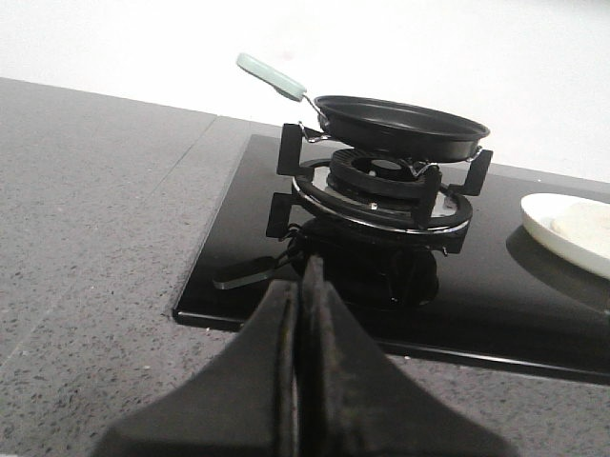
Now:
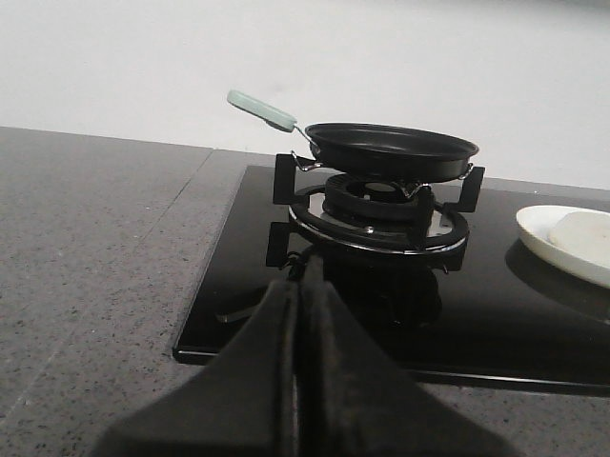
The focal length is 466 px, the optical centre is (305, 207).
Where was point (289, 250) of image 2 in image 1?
[290, 222]
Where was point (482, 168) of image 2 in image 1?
[491, 152]
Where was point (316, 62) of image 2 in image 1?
[328, 33]
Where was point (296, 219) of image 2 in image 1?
[300, 191]
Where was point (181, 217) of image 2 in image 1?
[183, 181]
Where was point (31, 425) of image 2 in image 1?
[28, 375]
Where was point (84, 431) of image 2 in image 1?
[81, 385]
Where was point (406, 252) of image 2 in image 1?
[408, 231]
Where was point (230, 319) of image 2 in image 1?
[228, 286]
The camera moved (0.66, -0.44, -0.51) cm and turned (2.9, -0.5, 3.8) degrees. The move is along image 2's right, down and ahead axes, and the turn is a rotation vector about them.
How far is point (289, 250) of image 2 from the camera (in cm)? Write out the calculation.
In image 1: (290, 222)
Lens distortion: small
Corrected for the turn = (290, 222) rotated by (-2.9, 0.5, -3.8) degrees = (296, 246)
Parallax in x = 296 − 289 = 7 px, too small to triangulate
Estimated depth ≈ 38.4 cm
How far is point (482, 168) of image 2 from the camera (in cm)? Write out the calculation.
In image 1: (491, 152)
Lens distortion: small
Corrected for the turn = (491, 152) rotated by (-2.9, 0.5, -3.8) degrees = (491, 163)
Parallax in x = 491 − 482 = 9 px, too small to triangulate
Estimated depth ≈ 47.0 cm
